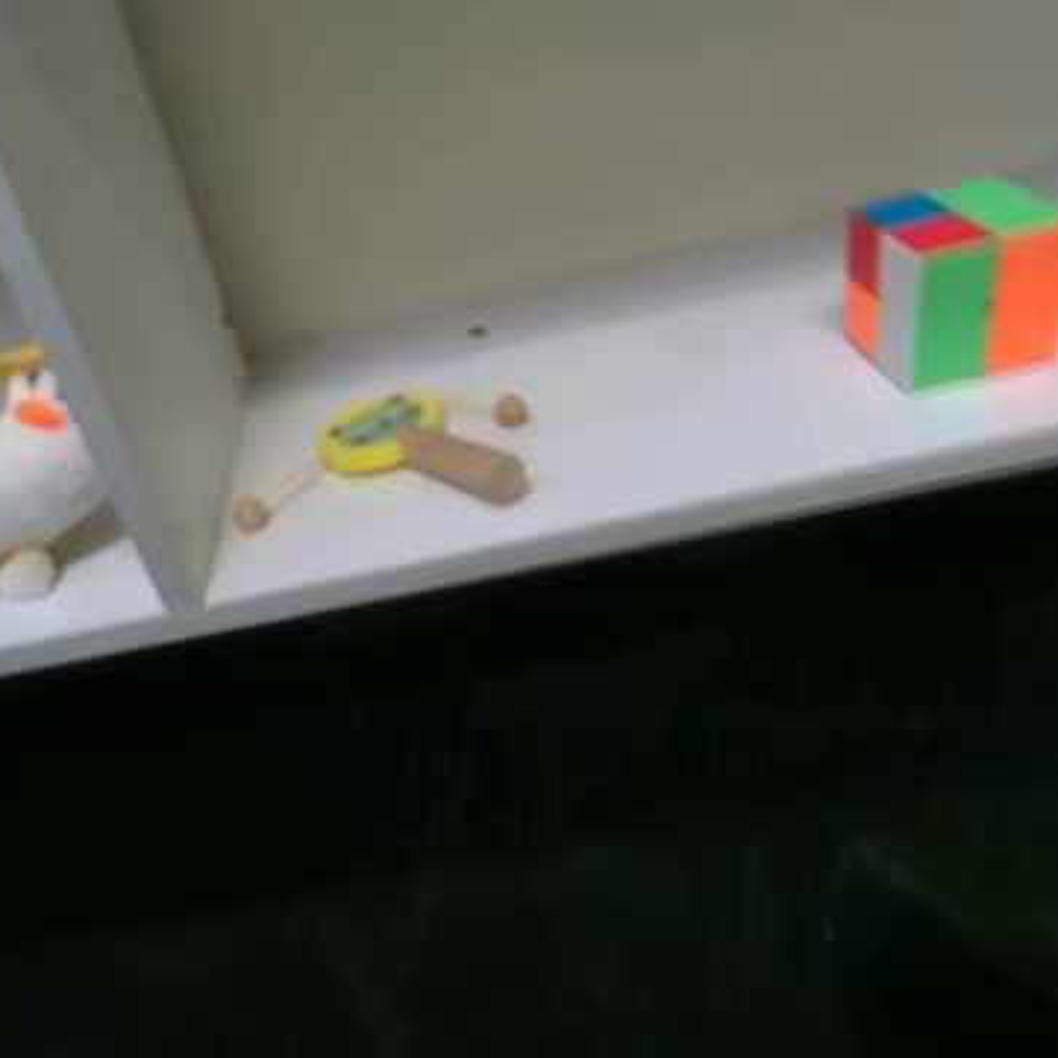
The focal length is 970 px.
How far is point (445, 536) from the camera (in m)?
0.322
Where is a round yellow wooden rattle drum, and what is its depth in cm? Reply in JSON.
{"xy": [386, 436], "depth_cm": 36.5}
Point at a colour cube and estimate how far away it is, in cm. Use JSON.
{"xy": [962, 251], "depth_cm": 29.7}
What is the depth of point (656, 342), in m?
0.398
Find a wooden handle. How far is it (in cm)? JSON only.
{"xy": [465, 465], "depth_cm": 33.3}
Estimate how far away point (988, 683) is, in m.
0.325
